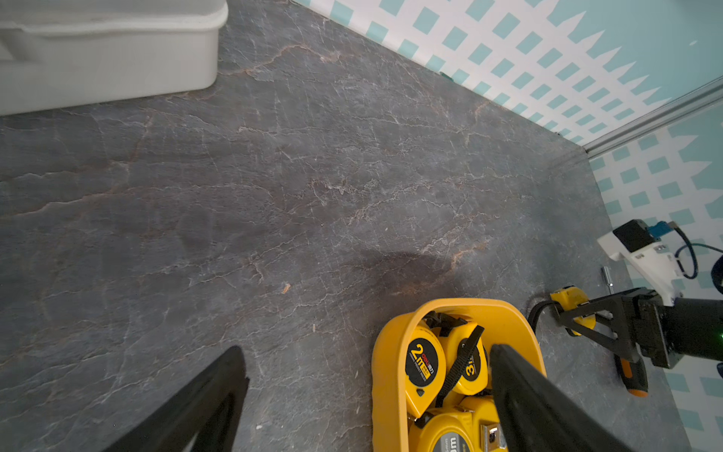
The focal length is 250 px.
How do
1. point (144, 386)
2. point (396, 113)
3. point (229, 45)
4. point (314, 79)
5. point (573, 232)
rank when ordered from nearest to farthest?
point (144, 386)
point (229, 45)
point (314, 79)
point (396, 113)
point (573, 232)

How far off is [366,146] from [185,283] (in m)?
0.216

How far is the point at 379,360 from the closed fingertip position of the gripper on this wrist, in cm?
12.1

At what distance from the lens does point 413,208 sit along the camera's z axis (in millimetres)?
304

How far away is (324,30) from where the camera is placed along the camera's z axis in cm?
32.6

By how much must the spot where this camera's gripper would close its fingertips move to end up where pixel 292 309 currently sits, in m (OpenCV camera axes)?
(-0.060, 0.019, 0.114)

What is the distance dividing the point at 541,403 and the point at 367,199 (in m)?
0.227

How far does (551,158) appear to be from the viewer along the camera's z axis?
1.705ft

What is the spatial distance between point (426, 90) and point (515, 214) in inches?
9.01

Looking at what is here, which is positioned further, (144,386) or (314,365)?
(314,365)

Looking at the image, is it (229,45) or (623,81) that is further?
(623,81)

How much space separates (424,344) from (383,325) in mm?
40

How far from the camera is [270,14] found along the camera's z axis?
0.293m

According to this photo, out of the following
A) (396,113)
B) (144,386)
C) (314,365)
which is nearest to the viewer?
(144,386)

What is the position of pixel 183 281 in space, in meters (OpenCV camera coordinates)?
(-0.131, 0.042, 0.181)

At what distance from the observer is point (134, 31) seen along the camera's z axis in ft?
0.508

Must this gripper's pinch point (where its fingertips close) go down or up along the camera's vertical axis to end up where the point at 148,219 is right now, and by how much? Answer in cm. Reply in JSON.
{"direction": "up", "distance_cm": 5.1}

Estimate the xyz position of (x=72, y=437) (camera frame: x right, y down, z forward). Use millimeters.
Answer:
(-160, 112, 138)

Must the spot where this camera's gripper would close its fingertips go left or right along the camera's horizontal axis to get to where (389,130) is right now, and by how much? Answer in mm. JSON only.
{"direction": "right", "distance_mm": 31}

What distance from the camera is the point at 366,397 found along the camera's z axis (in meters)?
0.215

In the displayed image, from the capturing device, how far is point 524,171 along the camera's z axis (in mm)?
452

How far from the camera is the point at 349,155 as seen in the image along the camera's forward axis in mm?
284

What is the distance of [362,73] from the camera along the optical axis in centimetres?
33.6

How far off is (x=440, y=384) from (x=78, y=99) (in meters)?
0.342

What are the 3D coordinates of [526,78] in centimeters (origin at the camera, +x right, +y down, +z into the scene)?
(30.7, -25.1, 48.0)

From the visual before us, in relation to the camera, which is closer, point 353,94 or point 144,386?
point 144,386

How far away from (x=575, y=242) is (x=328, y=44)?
0.514m
